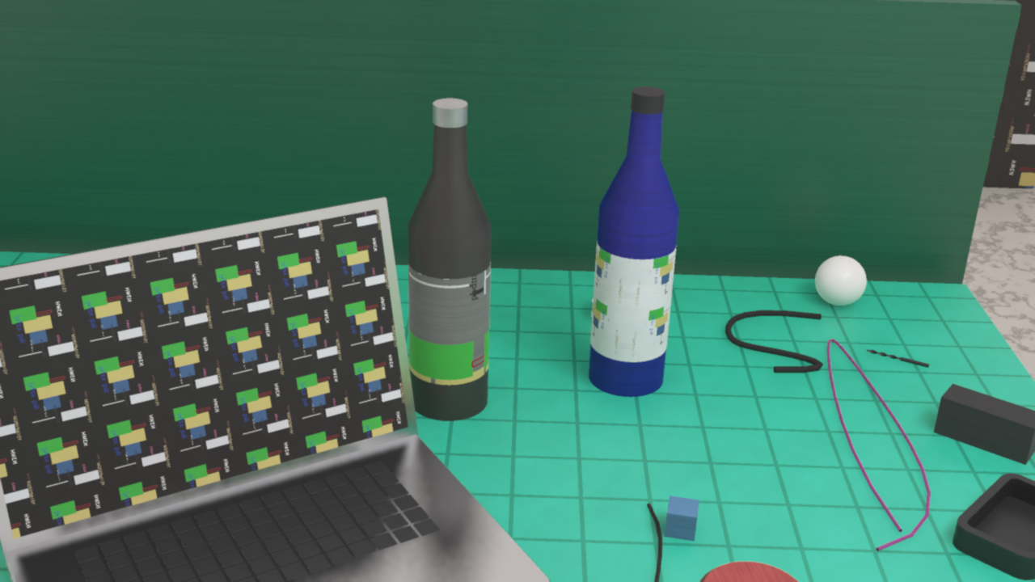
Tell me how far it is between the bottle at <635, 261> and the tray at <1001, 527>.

15.4 inches

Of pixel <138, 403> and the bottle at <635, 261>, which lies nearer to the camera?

pixel <138, 403>

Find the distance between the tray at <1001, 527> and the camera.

40.7 inches

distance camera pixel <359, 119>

56.3 inches

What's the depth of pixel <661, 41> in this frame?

54.5 inches

